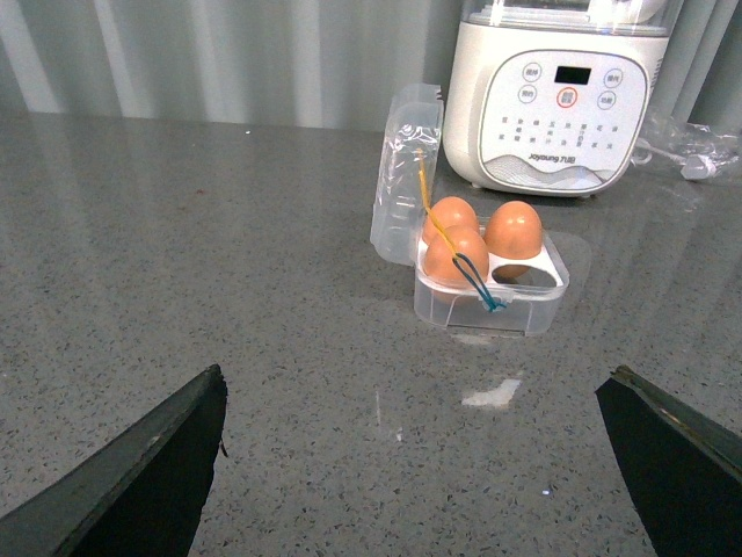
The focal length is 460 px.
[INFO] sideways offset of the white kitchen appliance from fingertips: Right by 16.2 cm
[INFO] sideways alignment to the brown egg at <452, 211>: Right by 5.0 cm
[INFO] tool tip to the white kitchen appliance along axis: 39.2 cm
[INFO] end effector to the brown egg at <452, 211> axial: 23.4 cm
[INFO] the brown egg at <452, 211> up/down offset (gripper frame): Down by 5.0 cm
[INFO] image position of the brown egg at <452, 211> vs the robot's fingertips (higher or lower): Higher
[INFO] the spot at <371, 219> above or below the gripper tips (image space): Above
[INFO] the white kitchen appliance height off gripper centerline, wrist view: Up by 2.2 cm
